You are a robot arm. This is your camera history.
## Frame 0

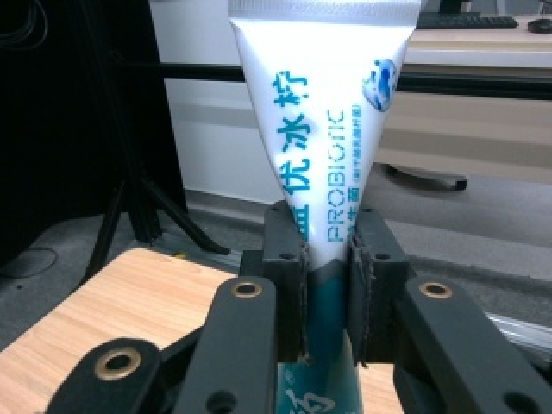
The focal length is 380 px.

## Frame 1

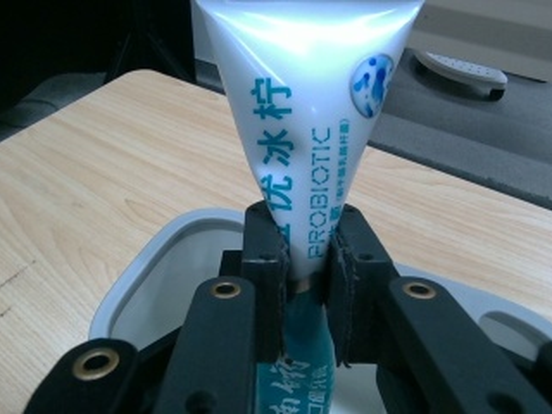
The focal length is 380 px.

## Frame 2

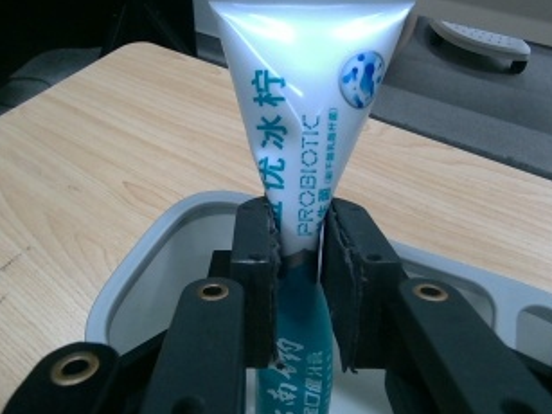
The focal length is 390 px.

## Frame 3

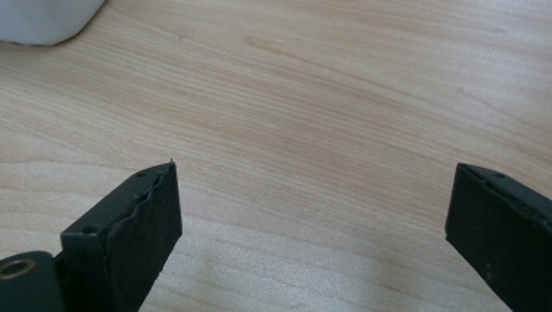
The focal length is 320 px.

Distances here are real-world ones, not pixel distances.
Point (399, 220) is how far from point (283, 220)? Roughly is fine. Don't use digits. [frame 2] Twenty-one centimetres.
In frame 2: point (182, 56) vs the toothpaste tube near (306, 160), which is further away Point (182, 56).
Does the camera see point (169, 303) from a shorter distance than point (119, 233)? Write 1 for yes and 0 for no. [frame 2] 1
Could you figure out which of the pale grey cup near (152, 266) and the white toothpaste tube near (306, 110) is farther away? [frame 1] The pale grey cup.
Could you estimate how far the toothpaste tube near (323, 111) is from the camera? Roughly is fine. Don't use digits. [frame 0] Eight centimetres.
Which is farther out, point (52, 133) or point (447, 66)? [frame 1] Point (447, 66).
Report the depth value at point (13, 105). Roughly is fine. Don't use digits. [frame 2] One hundred thirty-seven centimetres.
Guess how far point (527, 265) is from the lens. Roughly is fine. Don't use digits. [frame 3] Seven centimetres.
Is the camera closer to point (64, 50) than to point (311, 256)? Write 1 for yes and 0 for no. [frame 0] 0
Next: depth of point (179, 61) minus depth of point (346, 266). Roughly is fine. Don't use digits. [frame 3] Five centimetres.
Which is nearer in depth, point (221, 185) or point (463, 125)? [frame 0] Point (463, 125).
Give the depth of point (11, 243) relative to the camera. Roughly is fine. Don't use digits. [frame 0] One hundred thirty-nine centimetres.
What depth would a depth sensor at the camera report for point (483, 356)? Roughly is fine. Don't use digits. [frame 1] Five centimetres.
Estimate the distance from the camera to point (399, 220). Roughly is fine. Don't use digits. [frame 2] Twenty-nine centimetres.
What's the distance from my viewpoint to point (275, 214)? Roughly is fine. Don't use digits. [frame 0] Ten centimetres.
